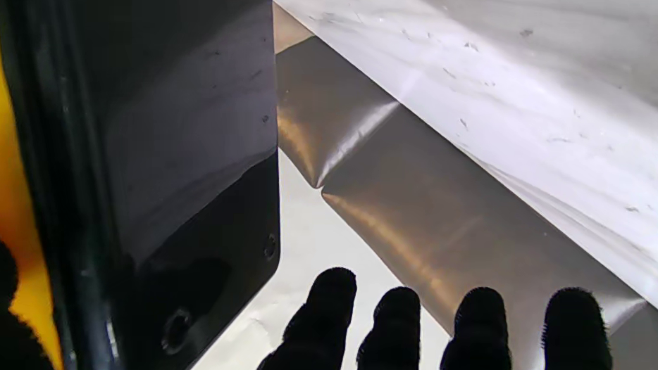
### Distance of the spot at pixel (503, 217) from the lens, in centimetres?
roughly 47.9 centimetres

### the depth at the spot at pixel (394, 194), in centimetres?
roughly 53.5 centimetres

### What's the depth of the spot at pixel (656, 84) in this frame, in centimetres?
roughly 15.4 centimetres

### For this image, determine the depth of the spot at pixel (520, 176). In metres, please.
roughly 0.401 metres

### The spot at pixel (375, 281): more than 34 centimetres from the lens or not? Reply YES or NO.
YES

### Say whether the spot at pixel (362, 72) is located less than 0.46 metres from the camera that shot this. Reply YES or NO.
NO

